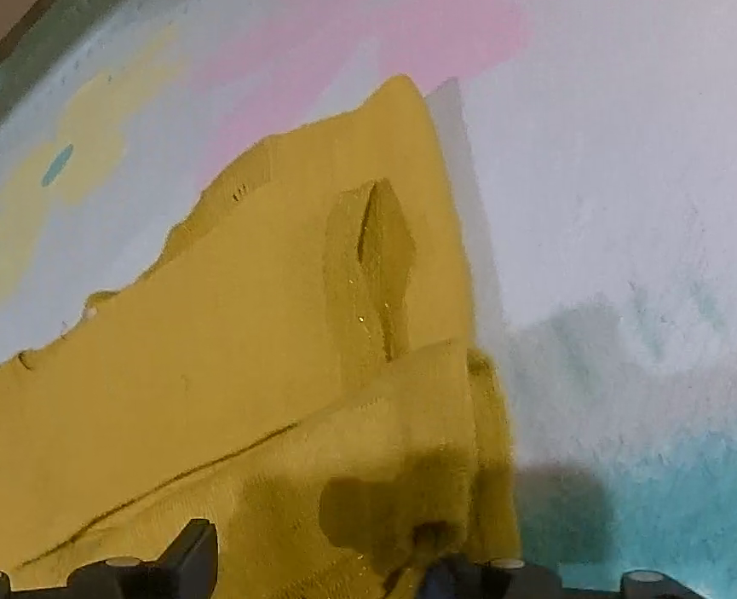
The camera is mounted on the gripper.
> Which sits in front relative to the camera, the spot at <145, 97> or the spot at <121, 38>?
the spot at <145, 97>
> Need depth of the spot at <498, 121> from the camera. Answer in m.
0.214 metres
> Given the spot at <377, 39> and the spot at <480, 109>, return the one farther from the camera.
the spot at <377, 39>
> Depth to the spot at <106, 386>, please. Answer in m.
0.253 metres
> How far away from the viewer does the spot at <707, 411> sit, in m?
0.129 metres
